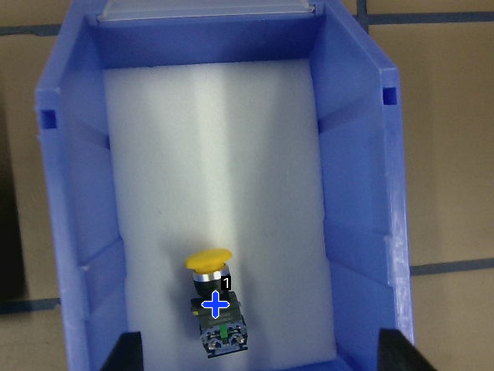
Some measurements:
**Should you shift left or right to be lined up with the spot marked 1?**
Left.

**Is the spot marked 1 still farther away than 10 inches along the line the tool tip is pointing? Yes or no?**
No.

